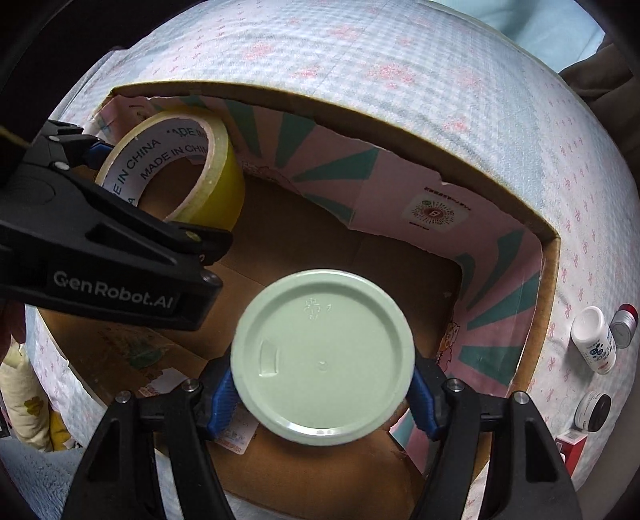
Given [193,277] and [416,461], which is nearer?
[193,277]

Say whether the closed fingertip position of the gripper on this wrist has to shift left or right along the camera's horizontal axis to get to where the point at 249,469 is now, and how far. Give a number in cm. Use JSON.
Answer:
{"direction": "left", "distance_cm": 3.4}

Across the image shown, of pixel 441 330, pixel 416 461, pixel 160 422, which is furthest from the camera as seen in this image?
pixel 441 330

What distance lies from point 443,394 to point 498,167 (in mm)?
220

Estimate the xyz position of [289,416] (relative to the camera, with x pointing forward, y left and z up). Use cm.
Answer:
(7.7, 1.1, -5.1)

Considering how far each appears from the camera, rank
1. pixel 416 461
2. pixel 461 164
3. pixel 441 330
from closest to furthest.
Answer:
pixel 461 164 → pixel 416 461 → pixel 441 330

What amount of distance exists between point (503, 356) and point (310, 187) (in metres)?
0.145

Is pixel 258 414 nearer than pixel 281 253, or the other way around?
pixel 258 414

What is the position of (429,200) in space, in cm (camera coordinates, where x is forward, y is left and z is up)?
(10.7, -5.3, 3.6)

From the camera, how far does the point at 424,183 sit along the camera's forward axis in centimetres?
9.7

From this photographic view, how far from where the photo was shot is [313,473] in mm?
94

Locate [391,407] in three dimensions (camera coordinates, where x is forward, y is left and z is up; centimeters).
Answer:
(7.6, -2.5, -4.8)

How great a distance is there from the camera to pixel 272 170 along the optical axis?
0.151 m

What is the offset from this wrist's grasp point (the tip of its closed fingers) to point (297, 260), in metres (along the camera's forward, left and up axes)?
(0.044, 0.017, 0.046)

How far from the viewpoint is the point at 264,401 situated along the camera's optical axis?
3.11 inches

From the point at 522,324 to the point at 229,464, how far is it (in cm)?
14.9

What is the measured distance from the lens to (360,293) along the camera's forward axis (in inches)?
3.45

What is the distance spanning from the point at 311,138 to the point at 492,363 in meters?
0.140

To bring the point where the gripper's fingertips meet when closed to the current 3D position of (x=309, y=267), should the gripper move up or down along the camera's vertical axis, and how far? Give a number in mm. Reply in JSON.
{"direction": "up", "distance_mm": 41}

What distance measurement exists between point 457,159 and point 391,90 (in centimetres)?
17.5

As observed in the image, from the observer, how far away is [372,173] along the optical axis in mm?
106

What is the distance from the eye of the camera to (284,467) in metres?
0.093

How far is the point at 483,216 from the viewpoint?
0.098m

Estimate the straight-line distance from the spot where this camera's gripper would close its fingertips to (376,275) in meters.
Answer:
0.066

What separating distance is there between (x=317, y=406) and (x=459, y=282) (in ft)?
0.473

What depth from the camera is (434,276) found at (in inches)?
6.60

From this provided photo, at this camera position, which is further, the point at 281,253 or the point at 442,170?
the point at 281,253
